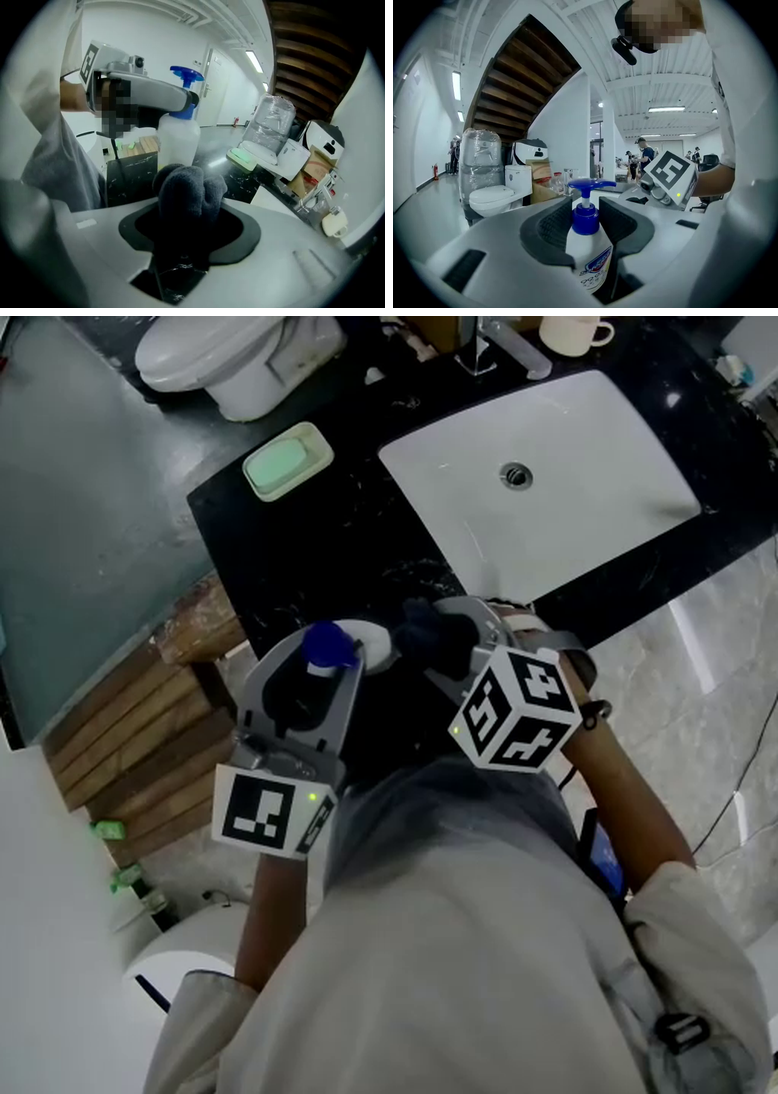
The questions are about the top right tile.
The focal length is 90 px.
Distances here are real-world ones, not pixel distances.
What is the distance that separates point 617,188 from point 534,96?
1.950 m

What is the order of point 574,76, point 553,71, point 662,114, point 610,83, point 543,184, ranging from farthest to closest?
point 662,114, point 610,83, point 574,76, point 553,71, point 543,184

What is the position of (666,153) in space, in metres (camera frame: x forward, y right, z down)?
(0.132, 0.144, -0.001)

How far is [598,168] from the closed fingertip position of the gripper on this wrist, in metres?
2.420

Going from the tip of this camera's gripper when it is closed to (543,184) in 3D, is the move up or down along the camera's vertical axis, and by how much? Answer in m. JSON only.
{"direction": "down", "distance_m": 0.352}

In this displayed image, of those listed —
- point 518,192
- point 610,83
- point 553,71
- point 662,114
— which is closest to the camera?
point 518,192

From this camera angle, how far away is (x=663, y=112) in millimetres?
2572

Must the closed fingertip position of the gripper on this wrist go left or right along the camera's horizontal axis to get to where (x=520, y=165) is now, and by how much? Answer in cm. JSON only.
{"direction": "left", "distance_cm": 92.6}

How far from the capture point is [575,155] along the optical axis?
4.522 feet

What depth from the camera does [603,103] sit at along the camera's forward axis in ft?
6.949

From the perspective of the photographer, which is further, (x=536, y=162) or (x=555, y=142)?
(x=555, y=142)

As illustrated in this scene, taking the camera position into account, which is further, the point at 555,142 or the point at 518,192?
the point at 555,142

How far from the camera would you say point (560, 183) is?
4.142 ft

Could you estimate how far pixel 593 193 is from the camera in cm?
64.0

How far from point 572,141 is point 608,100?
5.016 ft

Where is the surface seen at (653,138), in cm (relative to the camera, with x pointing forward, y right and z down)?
(437.4, 379.1, -86.7)

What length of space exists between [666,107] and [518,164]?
11.783ft

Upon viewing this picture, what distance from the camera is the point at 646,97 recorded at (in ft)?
7.003

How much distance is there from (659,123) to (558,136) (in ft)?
14.701

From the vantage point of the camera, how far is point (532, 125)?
2.042 m

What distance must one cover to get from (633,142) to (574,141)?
171.79 inches

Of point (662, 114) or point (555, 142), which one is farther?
point (662, 114)

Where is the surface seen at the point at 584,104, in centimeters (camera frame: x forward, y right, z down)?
(138.0, -3.3, -79.4)

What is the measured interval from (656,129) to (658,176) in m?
5.380

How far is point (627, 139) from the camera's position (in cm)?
487.1

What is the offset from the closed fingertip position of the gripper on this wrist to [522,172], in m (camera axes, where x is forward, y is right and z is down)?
(0.718, -0.677, 0.150)

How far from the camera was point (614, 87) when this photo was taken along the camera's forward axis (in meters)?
1.761
